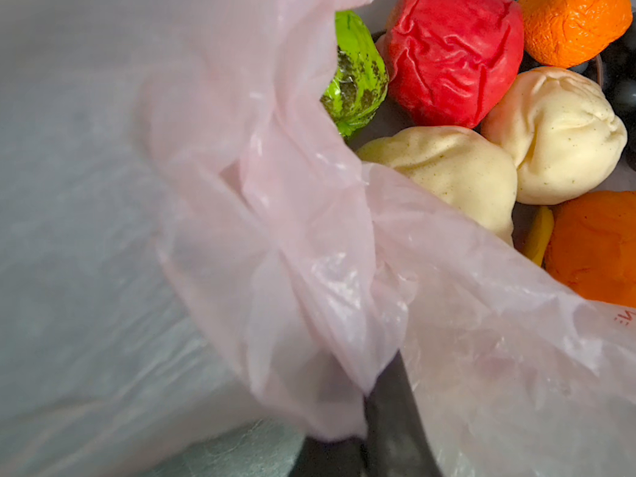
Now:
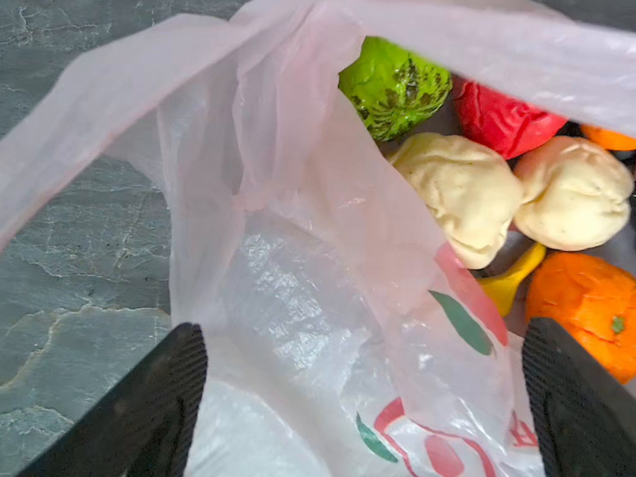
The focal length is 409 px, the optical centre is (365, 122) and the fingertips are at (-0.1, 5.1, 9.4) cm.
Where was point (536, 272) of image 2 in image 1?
[552, 240]
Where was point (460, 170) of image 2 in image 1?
[435, 171]
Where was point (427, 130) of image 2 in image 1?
[370, 138]
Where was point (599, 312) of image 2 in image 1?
out of view
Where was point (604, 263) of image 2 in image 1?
[613, 193]
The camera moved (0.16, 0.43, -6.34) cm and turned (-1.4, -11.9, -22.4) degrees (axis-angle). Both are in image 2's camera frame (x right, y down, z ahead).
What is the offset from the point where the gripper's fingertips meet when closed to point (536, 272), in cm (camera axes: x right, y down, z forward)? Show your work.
In image 1: (552, 240)
Lens distortion: small
With the camera's turn undone = (552, 240) rotated by (1.4, 11.9, 22.4) degrees = (595, 328)
Parallax in x = 595 - 536 = 59 px
Pixels from centre = 595 - 365 = 230 px
Depth = (focal length × move right - pixels from centre × move ahead) / parallax = (409 × 0.16 - 230 × (-6.34)) / 59 = (65.44 - (-1458.2)) / 59 = 1523.64 / 59 = 25.8 cm
Right of the camera ≈ 10.8 cm
Down from the camera ≈ 8.9 cm
Offset = (right, down, depth) - fingertips = (10.8, 8.9, 25.8) - (-0.1, 5.1, 9.4) = (10.9, 3.8, 16.4) cm
Would the fingertips close on that exact spot? no
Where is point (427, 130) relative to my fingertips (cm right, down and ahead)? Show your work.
In image 1: (370, 138)
Lens distortion: small
With the camera's turn undone = (370, 138) rotated by (1.4, 11.9, 22.4) degrees = (449, 146)
Parallax in x = 449 - 427 = 22 px
Pixels from centre = 449 - 365 = 84 px
Depth = (focal length × move right - pixels from centre × move ahead) / parallax = (409 × 0.16 - 84 × (-6.34)) / 22 = (65.44 - (-532.56)) / 22 = 598 / 22 = 27.2 cm
Right of the camera = (x - centre x) × depth / focal length = (427 - 365) × 27.2 / 409 = 4.1 cm
Down from the camera = (y - centre y) × depth / focal length = (130 - 122) × 27.2 / 409 = 0.5 cm
Offset = (right, down, depth) - fingertips = (4.1, 0.5, 27.2) - (-0.1, 5.1, 9.4) = (4.2, -4.6, 17.8) cm
Would the fingertips close on that exact spot? no
